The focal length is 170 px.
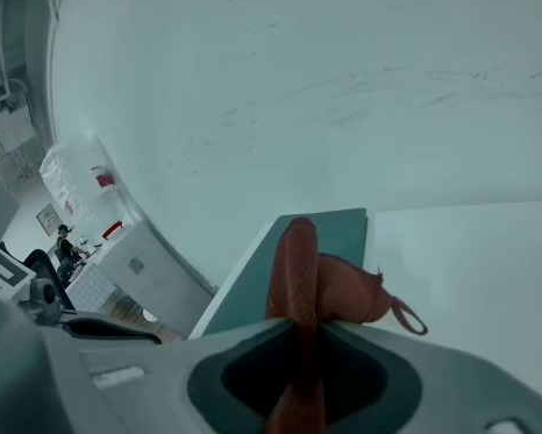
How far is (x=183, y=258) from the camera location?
2.854ft

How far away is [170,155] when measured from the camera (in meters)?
0.431

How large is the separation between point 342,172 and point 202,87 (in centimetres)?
28.7

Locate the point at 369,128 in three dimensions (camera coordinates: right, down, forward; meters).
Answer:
(0.125, -0.121, 0.200)

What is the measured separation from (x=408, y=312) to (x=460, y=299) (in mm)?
53

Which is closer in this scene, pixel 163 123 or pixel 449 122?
pixel 449 122

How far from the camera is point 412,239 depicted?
0.557 feet

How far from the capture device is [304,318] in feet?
0.316

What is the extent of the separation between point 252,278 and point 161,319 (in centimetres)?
87.7

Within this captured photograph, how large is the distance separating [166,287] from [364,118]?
1031 millimetres

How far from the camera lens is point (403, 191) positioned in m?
0.217

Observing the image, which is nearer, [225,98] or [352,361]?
[352,361]

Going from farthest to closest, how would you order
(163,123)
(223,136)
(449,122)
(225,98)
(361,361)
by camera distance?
1. (163,123)
2. (223,136)
3. (225,98)
4. (449,122)
5. (361,361)

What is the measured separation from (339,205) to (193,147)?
329 millimetres

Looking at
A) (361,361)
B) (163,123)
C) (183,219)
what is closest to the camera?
(361,361)

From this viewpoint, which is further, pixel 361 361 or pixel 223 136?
pixel 223 136

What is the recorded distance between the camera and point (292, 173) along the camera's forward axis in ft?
0.975

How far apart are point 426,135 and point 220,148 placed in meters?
0.344

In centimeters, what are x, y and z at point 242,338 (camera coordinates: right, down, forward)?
(-1.6, 5.9, 7.6)

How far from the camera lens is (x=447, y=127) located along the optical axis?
0.469ft

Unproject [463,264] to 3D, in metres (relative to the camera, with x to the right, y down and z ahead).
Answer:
(0.194, 0.045, 0.111)

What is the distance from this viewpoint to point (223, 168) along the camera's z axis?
367 mm

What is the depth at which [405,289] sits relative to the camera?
131 mm
